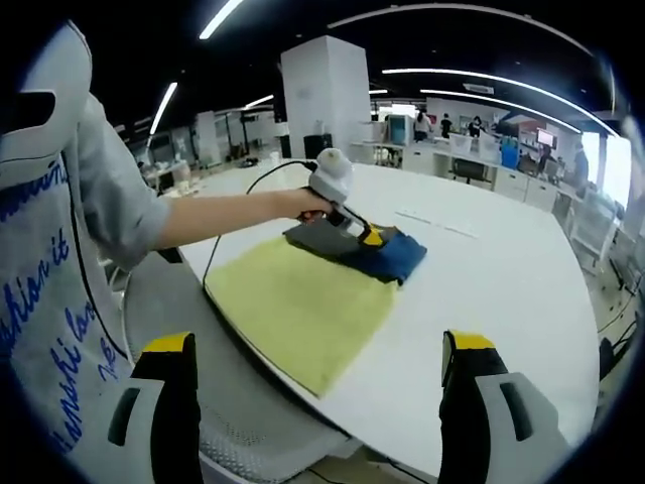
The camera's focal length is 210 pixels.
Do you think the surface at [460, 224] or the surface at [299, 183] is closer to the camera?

The surface at [460, 224]

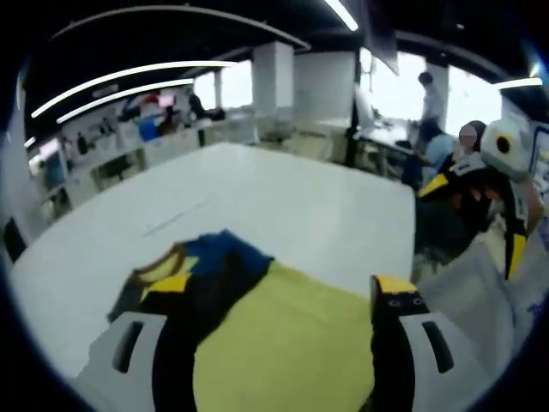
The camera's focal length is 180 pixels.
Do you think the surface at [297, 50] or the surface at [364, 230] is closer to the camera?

The surface at [364, 230]

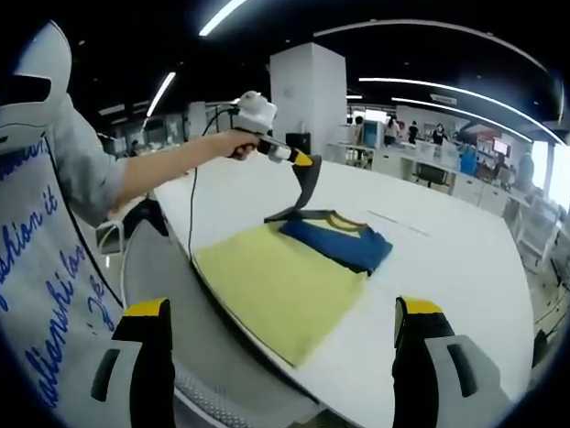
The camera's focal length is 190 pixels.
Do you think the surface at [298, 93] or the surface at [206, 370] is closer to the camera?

The surface at [206, 370]

